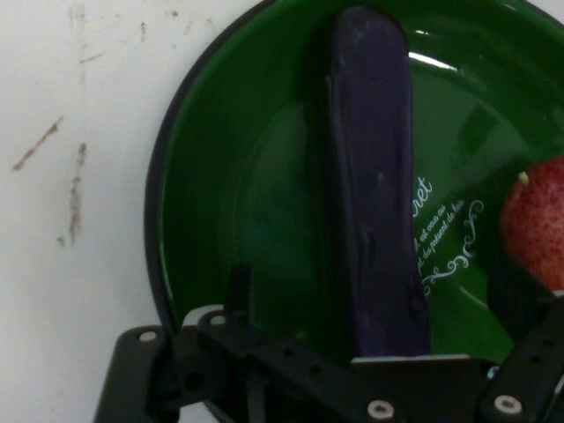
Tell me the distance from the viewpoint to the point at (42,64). Roughly 239 mm from the viewpoint.
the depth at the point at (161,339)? 128 mm or so.
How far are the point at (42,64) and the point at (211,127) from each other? It's about 85 mm.
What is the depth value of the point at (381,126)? I'd say 208 mm.
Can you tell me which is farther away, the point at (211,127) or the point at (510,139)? The point at (510,139), it's more distant.
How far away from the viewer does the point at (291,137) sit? Estimated at 240 mm.
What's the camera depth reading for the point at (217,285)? Around 216 mm.
